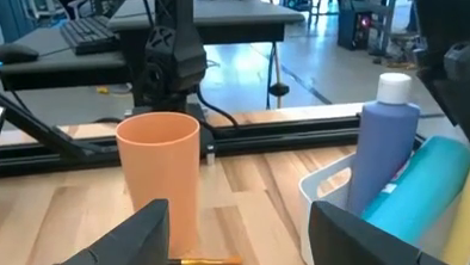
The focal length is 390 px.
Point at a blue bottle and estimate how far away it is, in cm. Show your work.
Pixel: (388, 139)
Opposite edges: (358, 140), (411, 151)
Size in pixels = sqrt((411 - 358)^2 + (151 - 140)^2) = 54 px
Actual size ≈ 4.7 cm
Depth = focal length * actual size / size in pixels = 390 * 4.7 / 54 = 33.9 cm
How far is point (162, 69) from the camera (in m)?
0.51
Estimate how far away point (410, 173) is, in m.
0.32
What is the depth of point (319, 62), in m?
4.51
